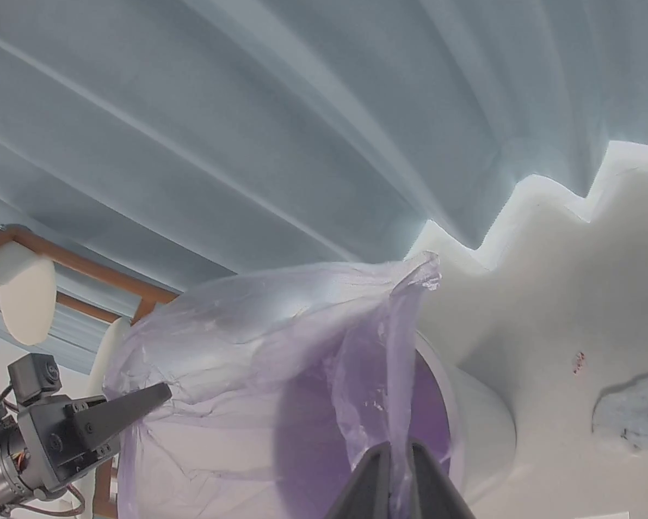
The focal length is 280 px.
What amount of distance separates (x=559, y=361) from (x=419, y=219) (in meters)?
0.359

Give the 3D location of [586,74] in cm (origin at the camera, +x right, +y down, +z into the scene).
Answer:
(29.1, -24.6, 21.7)

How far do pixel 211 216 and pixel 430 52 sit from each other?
431 millimetres

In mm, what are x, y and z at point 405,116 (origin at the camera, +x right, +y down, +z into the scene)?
(91, -178, 324)

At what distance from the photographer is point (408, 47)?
0.904ft

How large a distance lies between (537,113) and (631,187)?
21.7cm

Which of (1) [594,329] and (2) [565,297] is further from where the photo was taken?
(2) [565,297]

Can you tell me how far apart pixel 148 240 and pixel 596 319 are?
28.78 inches

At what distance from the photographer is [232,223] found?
0.541m

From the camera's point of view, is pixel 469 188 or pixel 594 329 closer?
pixel 594 329

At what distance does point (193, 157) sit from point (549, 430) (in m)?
0.595

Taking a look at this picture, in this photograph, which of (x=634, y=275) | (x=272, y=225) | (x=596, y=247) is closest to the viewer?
(x=634, y=275)

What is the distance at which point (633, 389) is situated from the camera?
0.167m

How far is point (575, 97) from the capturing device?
228 millimetres

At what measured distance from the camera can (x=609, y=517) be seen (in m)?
0.120

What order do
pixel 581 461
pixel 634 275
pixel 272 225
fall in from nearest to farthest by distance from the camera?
pixel 581 461 < pixel 634 275 < pixel 272 225

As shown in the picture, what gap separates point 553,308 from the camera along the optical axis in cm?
31.1

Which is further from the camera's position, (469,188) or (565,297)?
(469,188)

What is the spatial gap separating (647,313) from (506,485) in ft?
0.983

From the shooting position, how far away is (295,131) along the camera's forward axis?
16.02 inches

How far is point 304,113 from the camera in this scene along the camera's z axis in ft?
1.301

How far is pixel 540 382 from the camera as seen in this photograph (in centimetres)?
27.8

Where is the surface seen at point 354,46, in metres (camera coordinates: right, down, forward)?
(0.020, -0.233, 0.275)
